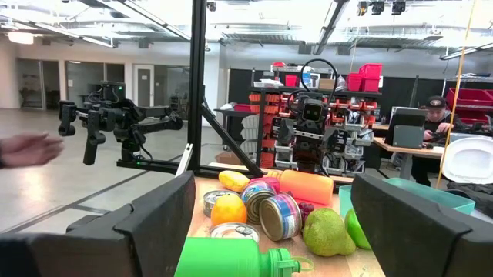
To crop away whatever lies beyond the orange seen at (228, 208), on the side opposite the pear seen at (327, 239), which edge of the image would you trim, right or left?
left
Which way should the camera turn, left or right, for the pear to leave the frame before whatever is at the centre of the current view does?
left
